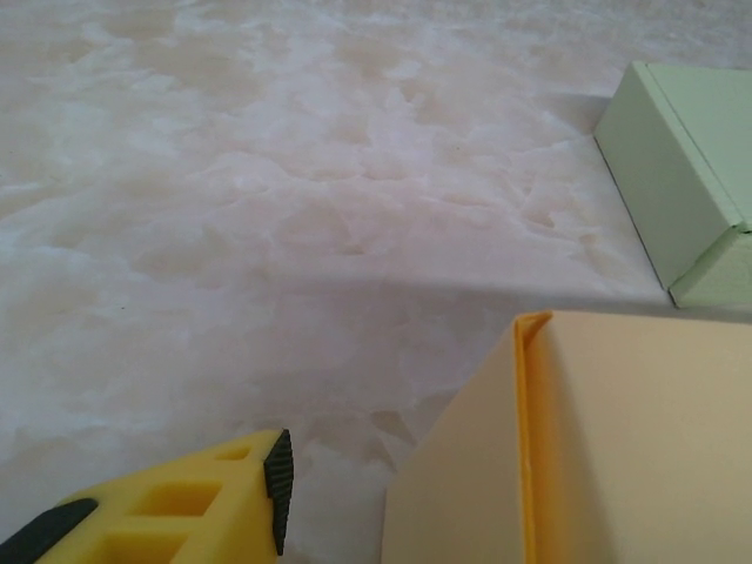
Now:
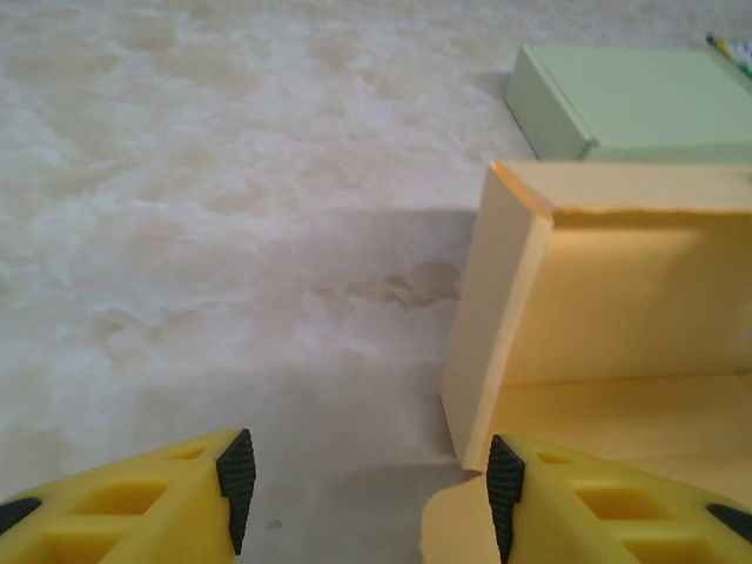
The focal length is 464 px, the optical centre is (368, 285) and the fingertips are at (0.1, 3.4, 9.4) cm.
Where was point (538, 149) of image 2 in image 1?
[639, 216]
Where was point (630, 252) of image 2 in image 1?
out of view
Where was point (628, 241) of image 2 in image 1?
out of view
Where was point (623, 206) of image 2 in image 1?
out of view
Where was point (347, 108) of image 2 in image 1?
[370, 131]
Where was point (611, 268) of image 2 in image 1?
out of view
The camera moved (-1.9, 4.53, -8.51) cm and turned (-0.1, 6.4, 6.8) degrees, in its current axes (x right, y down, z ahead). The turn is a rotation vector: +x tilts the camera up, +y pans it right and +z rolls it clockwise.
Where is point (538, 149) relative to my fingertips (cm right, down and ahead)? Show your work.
Same point in image 1: (639, 216)
Lens distortion: small
Corrected for the turn = (639, 216) rotated by (0.1, -6.4, -6.8) degrees = (564, 192)
Disparity in y = 192 - 149 = 43 px
Pixels from centre = 192 - 285 = -93 px
Depth = (focal length · move down - pixels from centre · move ahead) / disparity = (464 · 4.53 - (-93) · (-8.51)) / 43 = (2101.92 - 791.43) / 43 = 1310.49 / 43 = 30.5 cm
Right of the camera = (x - centre x) · depth / focal length = (538 - 368) · 30.5 / 464 = 11.2 cm
Down from the camera = (y - centre y) · depth / focal length = (149 - 285) · 30.5 / 464 = -8.9 cm
Offset = (right, down, depth) - fingertips = (11.2, -8.9, 30.5) - (0.1, 3.4, 9.4) = (11.1, -12.3, 21.1) cm
Between the fingers? no
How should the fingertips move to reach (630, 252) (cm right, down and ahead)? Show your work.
Same point in image 1: out of view, so can't triangulate
Depth ≈ 16.8 cm
Right of the camera = (x - centre x) · depth / focal length = (630 - 368) · 16.8 / 464 = 9.5 cm
Down from the camera = (y - centre y) · depth / focal length = (252 - 285) · 16.8 / 464 = -1.2 cm
Offset = (right, down, depth) - fingertips = (9.5, -1.2, 16.8) - (0.1, 3.4, 9.4) = (9.4, -4.6, 7.4) cm
Between the fingers? no
